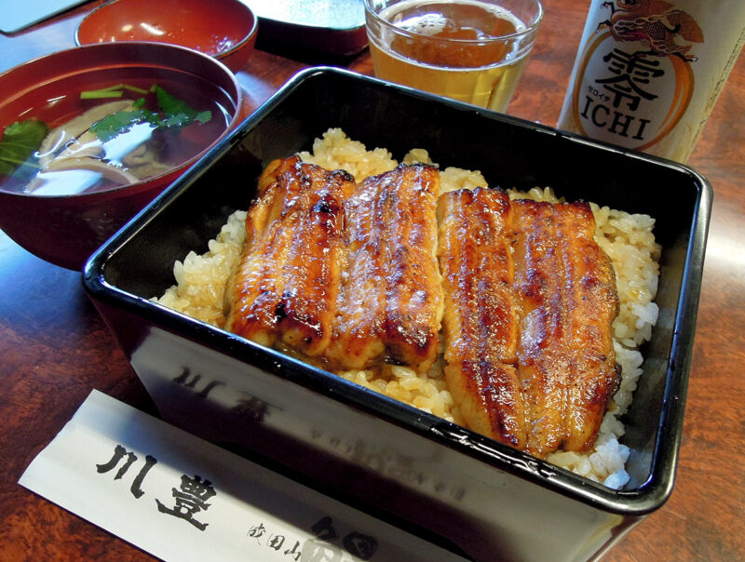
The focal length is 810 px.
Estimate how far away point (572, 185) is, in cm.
31.7
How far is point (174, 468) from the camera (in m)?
0.261
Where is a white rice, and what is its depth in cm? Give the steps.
Position in the image: (431, 385)
Edge pixels: (189, 255), (643, 341)
Size in pixels = √((643 - 189)² + (341 - 255)²) = 462 px
Real size ≈ 16.0 cm
Distance from the camera = focal length × real size / size in pixels = 810 × 16.0 / 462 = 28.1 cm
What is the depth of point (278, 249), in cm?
27.7
